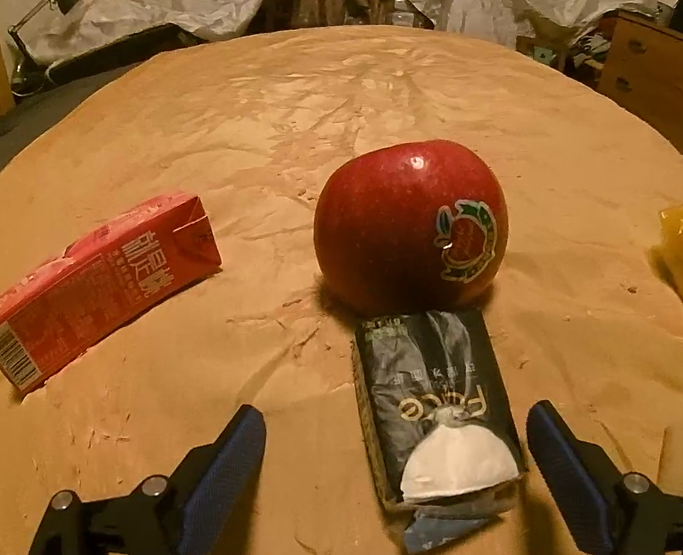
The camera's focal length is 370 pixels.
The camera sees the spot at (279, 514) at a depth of 9.7 centimetres.
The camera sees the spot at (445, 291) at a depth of 12.4 centimetres.
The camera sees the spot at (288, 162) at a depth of 26.1 centimetres.
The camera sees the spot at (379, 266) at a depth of 12.2 centimetres.
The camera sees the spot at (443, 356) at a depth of 10.9 centimetres.
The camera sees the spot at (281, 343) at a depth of 13.8 centimetres.
